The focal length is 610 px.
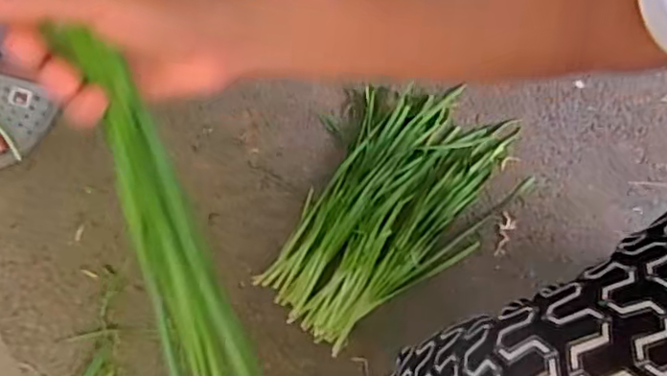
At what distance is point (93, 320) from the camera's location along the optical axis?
0.73 m

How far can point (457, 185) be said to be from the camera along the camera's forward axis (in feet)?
2.82

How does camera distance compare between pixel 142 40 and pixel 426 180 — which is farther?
pixel 426 180

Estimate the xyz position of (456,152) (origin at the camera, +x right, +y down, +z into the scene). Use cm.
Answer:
(18.0, -5.1, 89.1)

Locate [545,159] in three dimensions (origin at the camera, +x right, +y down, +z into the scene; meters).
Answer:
(0.316, -0.042, 0.908)

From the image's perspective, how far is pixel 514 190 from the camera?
87.3cm

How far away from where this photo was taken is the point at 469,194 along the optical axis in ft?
2.81

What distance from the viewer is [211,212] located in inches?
32.61

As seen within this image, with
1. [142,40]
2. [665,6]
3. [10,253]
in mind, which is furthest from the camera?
[10,253]

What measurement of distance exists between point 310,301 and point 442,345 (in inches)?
13.91

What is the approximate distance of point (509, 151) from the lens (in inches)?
35.65

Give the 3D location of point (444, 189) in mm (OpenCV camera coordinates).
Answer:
(153, 2, 846)

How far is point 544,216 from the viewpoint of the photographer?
0.85 meters

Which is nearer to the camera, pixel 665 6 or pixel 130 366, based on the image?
pixel 665 6

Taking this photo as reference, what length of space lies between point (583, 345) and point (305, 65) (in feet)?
0.65

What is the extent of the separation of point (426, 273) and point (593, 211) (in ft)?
0.89

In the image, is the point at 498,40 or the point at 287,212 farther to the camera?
the point at 287,212

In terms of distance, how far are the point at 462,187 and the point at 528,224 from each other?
103mm

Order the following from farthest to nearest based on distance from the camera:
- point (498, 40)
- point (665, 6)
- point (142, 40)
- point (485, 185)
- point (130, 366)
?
1. point (485, 185)
2. point (130, 366)
3. point (498, 40)
4. point (142, 40)
5. point (665, 6)

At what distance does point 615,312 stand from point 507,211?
1.803 feet

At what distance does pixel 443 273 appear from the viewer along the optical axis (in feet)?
2.58

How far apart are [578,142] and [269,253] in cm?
50.7

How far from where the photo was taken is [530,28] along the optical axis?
1.046 feet
